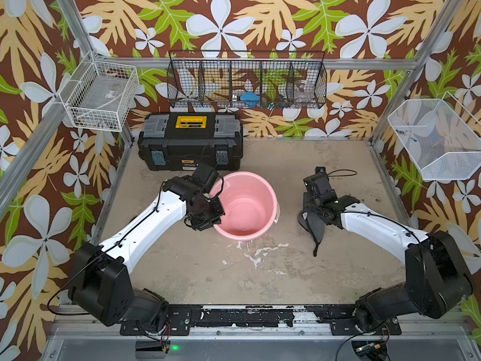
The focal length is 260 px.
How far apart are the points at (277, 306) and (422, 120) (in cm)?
83.5
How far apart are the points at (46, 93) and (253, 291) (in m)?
0.85
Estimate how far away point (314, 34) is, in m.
0.89
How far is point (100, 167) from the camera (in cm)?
103.0
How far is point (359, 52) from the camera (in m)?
0.94
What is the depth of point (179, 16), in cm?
83.9
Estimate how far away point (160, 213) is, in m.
0.52
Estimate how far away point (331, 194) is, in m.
0.71
